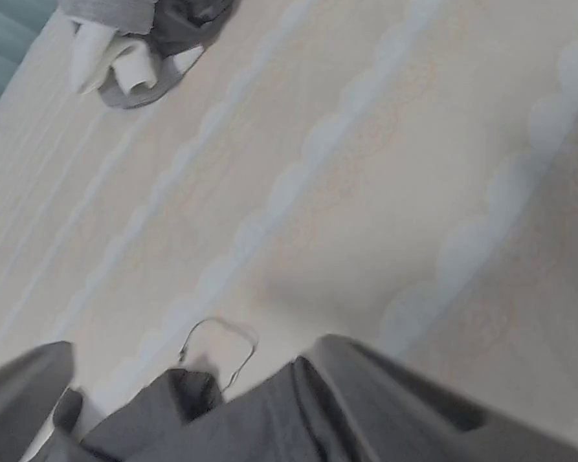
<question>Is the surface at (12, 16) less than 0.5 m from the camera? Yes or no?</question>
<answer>no</answer>
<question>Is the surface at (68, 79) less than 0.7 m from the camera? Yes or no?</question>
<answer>yes</answer>
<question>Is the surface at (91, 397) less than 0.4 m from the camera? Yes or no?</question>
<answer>yes</answer>
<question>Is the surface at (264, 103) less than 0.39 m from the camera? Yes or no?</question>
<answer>yes</answer>
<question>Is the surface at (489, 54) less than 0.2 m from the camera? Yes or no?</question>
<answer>yes</answer>
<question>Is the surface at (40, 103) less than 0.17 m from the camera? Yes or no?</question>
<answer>no</answer>
